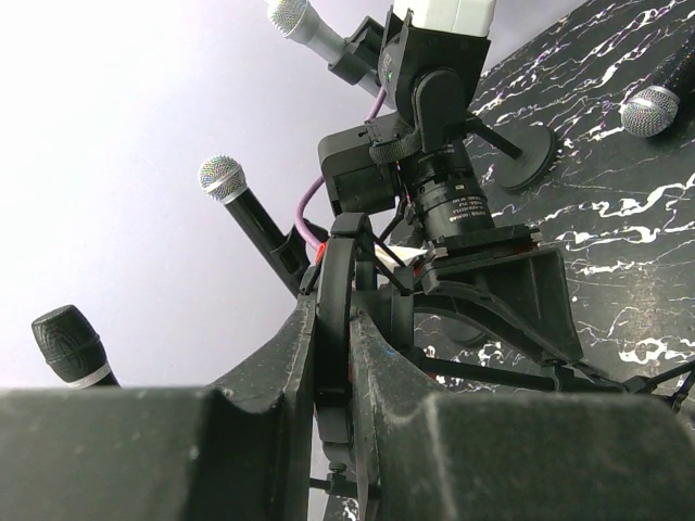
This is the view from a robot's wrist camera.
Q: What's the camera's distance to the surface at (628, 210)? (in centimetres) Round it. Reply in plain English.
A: The distance between the lens and the surface at (628, 210) is 48 centimetres.
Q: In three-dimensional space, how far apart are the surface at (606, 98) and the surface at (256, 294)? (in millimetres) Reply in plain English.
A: A straight line from the surface at (606, 98) to the surface at (256, 294) would be 629 millimetres long.
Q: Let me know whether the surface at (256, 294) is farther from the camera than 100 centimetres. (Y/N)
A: N
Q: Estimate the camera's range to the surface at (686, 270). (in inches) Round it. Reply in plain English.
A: From the lens, the surface at (686, 270) is about 16 inches away.
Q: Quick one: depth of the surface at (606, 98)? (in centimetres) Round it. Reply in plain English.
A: The z-distance from the camera to the surface at (606, 98) is 57 centimetres.
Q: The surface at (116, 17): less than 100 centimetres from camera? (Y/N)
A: Y
